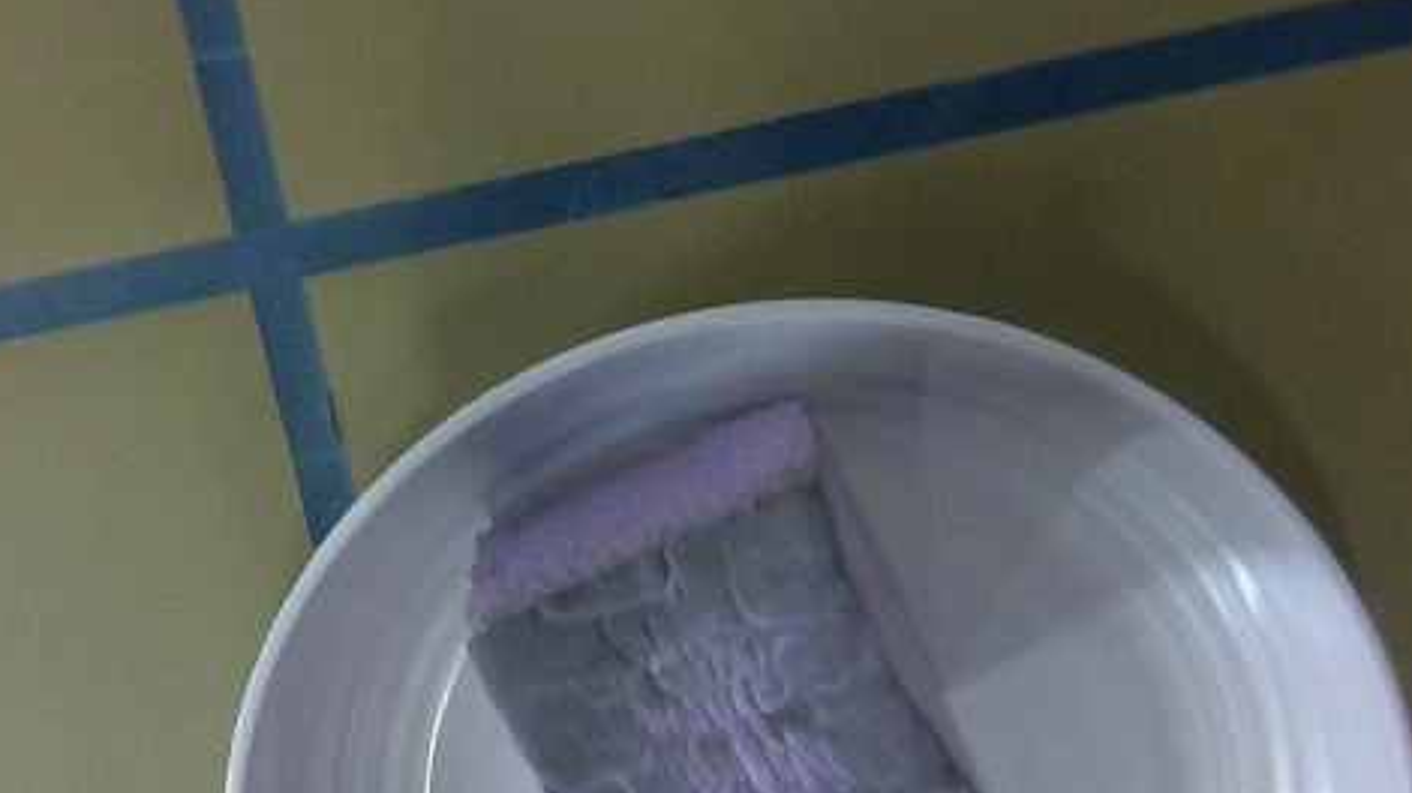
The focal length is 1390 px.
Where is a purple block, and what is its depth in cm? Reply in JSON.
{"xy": [728, 752], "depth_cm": 18.8}
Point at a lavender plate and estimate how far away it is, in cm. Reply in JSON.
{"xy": [1254, 695], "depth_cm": 23.5}
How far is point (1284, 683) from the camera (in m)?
0.23
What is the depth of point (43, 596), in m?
0.26
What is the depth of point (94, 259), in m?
0.24
